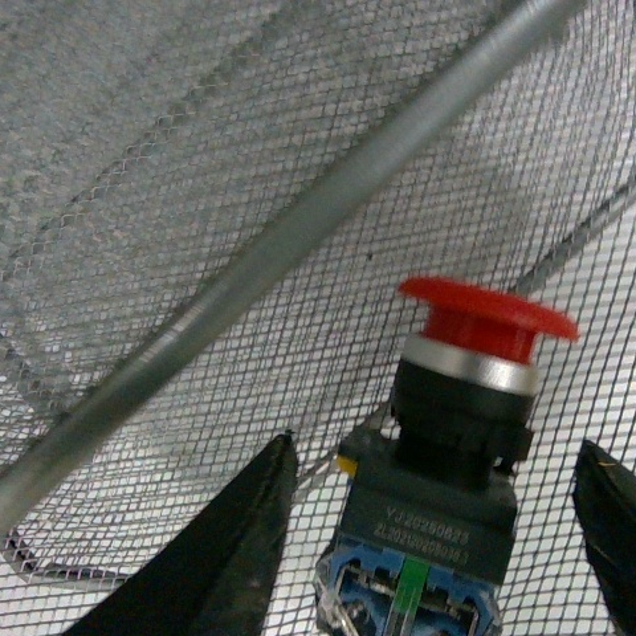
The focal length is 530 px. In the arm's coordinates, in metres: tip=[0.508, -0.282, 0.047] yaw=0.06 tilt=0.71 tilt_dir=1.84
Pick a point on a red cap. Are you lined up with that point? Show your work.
Red cap: at (488, 312)
Where the gripper would land if it went straight down: (425, 437)
Offset right in the picture ≈ 0.011 m
Offset up in the picture ≈ 0.023 m
Picture right, in the arm's axes = (cos(yaw), sin(yaw)) = (cos(0.06), sin(0.06)) = (0.998, 0.060)
Picture up, in the arm's axes = (-sin(yaw), cos(yaw)) = (-0.060, 0.998)
Move = offset right × picture right + offset up × picture up = 0.011 × (0.998, 0.060) + 0.023 × (-0.060, 0.998) = (0.010, 0.024) m
Target = tip + move = (0.508, -0.282) + (0.010, 0.024) = (0.518, -0.258) m
Length of the move = √(0.010² + 0.024²) = 0.026 m
Lined up (within 0.02 m)? 0.026 ≥ 0.02, so no
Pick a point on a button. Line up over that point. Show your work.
Button: at (448, 497)
Where the gripper would land if it went straight down: (425, 437)
Offset right in the picture ≈ 0.004 m
Offset up in the picture ≈ -0.010 m
Picture right, in the arm's axes = (cos(yaw), sin(yaw)) = (cos(0.06), sin(0.06)) = (0.998, 0.060)
Picture up, in the arm's axes = (-sin(yaw), cos(yaw)) = (-0.060, 0.998)
Move = offset right × picture right + offset up × picture up = 0.004 × (0.998, 0.060) + (-0.010) × (-0.060, 0.998) = (0.005, -0.010) m
Target = tip + move = (0.508, -0.282) + (0.005, -0.010) = (0.513, -0.292) m
Length of the move = √(0.005² + (-0.010)²) = 0.011 m
Lined up before the move (within 0.02 m)? 0.011 < 0.02, so yes
